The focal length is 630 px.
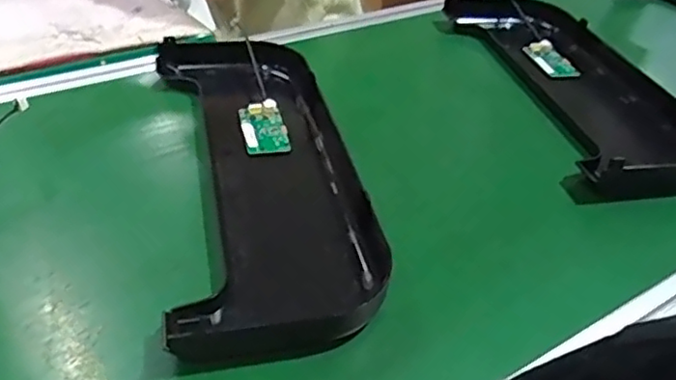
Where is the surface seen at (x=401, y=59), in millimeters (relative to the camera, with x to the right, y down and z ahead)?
(107, -221, 1066)

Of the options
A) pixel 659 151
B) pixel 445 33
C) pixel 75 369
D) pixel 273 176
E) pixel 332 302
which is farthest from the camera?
pixel 445 33

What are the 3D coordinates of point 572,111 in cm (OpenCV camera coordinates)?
(32.9, -11.1, 88.6)

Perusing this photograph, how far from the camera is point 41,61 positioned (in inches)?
32.88

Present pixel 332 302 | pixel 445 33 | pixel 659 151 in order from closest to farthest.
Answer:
pixel 332 302 < pixel 659 151 < pixel 445 33

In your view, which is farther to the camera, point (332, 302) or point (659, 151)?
point (659, 151)

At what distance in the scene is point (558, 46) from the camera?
0.988m

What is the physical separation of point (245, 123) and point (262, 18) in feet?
1.376

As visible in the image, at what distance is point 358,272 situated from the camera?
55.8 centimetres

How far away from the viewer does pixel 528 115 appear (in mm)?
859

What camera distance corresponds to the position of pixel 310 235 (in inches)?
23.94

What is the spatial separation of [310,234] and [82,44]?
1.567 ft

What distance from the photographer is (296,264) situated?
57.6 centimetres

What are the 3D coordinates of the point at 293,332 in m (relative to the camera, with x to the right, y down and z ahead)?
(-0.034, 0.106, 0.471)

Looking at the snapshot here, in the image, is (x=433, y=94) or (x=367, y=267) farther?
(x=433, y=94)

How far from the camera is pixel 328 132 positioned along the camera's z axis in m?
0.716

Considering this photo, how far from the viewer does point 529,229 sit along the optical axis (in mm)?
645

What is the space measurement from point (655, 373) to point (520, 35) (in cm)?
91.7

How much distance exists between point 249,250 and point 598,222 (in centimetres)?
36.5

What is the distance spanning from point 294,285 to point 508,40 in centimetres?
62.9

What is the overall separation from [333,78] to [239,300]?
2.147 ft

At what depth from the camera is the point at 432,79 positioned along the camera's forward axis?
40.65 inches

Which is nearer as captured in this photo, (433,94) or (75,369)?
(75,369)
